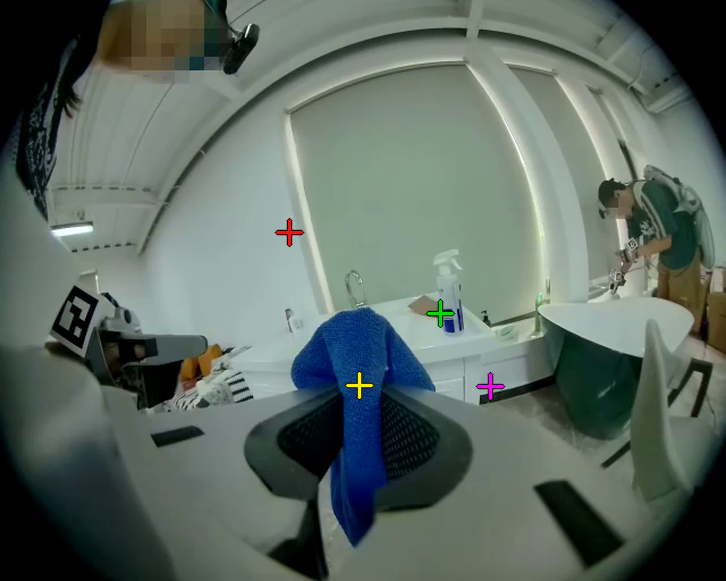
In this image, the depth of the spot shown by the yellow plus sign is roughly 8.5 centimetres.
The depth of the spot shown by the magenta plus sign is 86.8 centimetres.
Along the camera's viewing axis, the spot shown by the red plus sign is 100.4 centimetres out.
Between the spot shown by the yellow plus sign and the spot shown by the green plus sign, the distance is 64.0 centimetres.
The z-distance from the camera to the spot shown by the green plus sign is 64.3 centimetres.
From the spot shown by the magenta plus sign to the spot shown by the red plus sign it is 162.2 centimetres.
